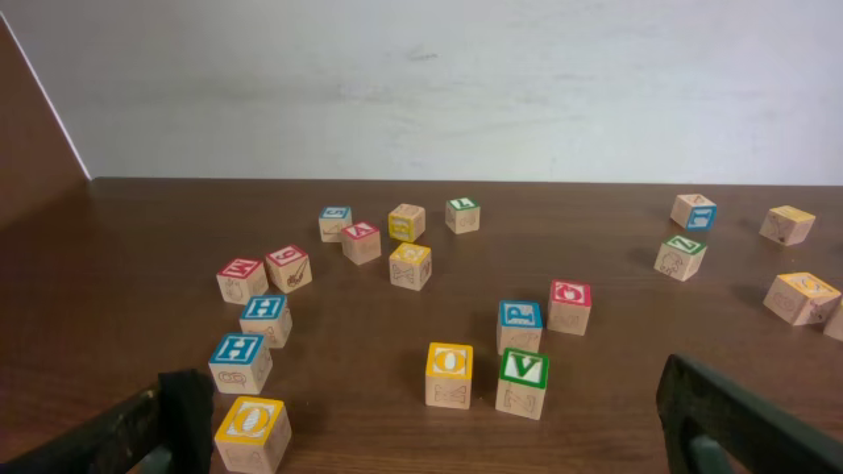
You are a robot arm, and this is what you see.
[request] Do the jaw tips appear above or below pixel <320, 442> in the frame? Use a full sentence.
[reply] The jaw tips appear above pixel <320, 442> in the frame.
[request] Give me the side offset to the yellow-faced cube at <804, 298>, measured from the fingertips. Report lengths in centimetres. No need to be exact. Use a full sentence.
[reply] Lining my fingers up with the yellow-faced cube at <804, 298> takes a sideways move of 31 centimetres right.
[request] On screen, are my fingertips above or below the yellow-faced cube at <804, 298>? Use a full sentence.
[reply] In the picture, the fingertips are below the yellow-faced cube at <804, 298>.
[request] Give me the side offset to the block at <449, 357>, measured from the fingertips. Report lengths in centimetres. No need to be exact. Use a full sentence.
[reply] Lining my fingers up with the block at <449, 357> takes a sideways move of 2 centimetres right.
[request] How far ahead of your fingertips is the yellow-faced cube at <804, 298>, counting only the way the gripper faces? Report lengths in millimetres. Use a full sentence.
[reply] Only counting the approach direction, the yellow-faced cube at <804, 298> is forward of the fingertip plane by 215 millimetres.
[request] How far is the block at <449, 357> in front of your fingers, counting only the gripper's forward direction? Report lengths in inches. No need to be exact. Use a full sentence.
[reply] Counting only the direction the gripper points, the block at <449, 357> is ahead of the jaw tips by 6 inches.
